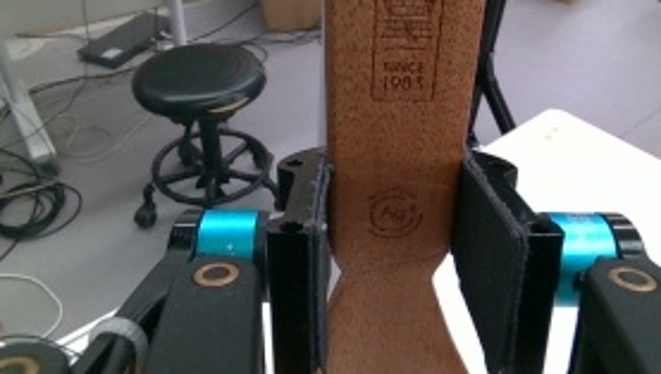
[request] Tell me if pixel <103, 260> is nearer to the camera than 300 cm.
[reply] Yes.
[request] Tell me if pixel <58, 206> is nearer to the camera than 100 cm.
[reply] No.
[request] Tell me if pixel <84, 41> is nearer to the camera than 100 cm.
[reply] No.
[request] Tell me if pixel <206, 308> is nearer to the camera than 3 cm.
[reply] No.
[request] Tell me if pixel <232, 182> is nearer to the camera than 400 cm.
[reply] Yes.
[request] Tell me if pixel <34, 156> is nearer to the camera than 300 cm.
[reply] Yes.
